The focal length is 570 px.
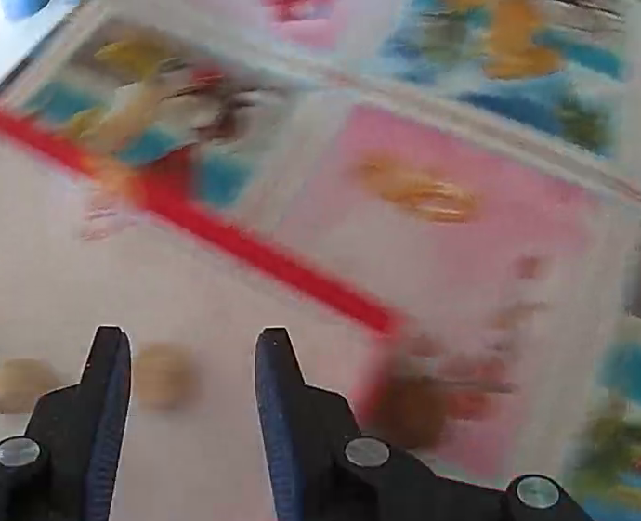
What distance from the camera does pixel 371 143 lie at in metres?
0.23

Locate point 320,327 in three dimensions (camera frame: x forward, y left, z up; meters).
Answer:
(0.195, -0.001, -0.023)

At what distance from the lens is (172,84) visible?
25.0cm

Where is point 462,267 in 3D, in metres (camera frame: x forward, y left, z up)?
(0.208, -0.053, -0.003)

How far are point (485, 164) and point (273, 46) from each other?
0.12 meters

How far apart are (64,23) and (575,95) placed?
263 millimetres

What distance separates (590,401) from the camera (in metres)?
0.18

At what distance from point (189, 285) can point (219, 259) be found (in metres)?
0.01

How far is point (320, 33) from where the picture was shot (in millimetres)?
264

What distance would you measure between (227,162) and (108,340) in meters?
0.14

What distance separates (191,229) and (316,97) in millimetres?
87

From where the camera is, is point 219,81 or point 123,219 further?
point 219,81

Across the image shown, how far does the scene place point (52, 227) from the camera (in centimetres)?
21.0

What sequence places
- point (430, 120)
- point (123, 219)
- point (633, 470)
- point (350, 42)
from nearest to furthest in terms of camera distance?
point (633, 470) < point (123, 219) < point (430, 120) < point (350, 42)

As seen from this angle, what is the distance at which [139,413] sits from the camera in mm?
181

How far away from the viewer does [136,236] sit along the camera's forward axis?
8.25 inches

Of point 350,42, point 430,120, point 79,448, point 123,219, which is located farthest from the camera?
point 350,42

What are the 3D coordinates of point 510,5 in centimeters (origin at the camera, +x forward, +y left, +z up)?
(26.9, -10.6, 12.8)

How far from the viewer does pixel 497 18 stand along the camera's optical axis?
10.42 inches

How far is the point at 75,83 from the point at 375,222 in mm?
157

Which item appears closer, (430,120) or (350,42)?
(430,120)

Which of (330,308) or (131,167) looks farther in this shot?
(131,167)

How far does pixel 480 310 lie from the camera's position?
0.20 meters
